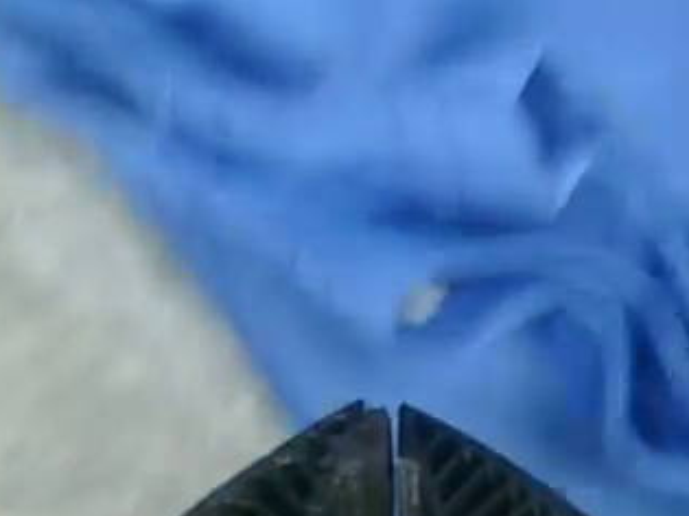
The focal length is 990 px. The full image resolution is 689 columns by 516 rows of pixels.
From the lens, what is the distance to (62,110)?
0.154m

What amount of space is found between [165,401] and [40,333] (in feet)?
0.074

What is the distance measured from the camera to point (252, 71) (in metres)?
0.148

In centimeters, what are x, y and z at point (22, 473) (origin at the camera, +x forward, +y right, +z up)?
(17.7, -5.5, -3.7)

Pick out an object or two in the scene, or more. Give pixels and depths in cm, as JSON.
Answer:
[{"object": "shirt", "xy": [637, 119], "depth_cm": 14.9}]

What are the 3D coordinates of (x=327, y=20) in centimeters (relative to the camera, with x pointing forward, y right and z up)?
(14.6, -0.2, 3.4)

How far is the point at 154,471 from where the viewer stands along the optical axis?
177mm

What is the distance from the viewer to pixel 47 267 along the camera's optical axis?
0.535 feet

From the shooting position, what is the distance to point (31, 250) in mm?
162

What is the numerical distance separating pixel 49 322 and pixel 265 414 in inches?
1.50

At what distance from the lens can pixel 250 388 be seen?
0.170m

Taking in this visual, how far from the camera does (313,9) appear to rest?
146 mm

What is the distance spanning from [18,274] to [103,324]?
0.049 ft

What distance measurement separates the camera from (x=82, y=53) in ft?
0.491

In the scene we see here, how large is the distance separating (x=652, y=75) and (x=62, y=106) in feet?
0.290
